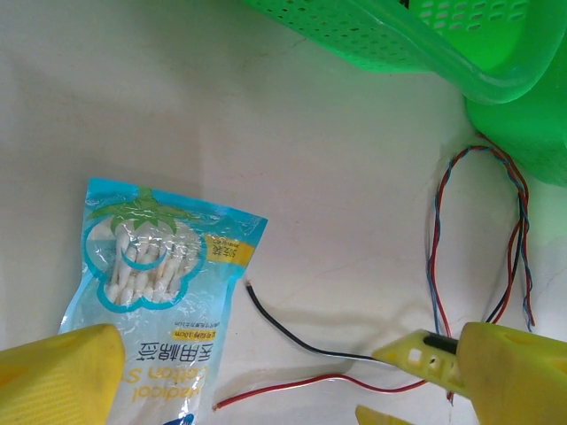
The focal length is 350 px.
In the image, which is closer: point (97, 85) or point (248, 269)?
point (97, 85)

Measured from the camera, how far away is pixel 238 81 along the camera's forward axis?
0.673 feet

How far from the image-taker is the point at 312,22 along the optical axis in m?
0.186

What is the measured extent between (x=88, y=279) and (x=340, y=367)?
19.7 centimetres

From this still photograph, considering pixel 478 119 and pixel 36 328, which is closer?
pixel 36 328

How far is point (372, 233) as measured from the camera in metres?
0.274

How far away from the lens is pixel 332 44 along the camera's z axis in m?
0.211

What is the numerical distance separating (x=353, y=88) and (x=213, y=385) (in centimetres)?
22.1

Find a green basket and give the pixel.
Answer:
(398,43)

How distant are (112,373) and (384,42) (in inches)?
7.11

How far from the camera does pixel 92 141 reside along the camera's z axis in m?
0.170

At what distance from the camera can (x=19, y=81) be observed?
15.3 centimetres

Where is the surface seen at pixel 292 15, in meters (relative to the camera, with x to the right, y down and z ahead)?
(0.005, -0.106, 0.186)

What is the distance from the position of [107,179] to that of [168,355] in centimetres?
9.8

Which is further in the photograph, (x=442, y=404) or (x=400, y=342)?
(x=442, y=404)

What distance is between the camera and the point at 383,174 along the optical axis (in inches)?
10.76

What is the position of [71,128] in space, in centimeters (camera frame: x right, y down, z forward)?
(-10.2, -4.0, 16.5)

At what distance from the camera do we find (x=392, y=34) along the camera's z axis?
0.137 metres
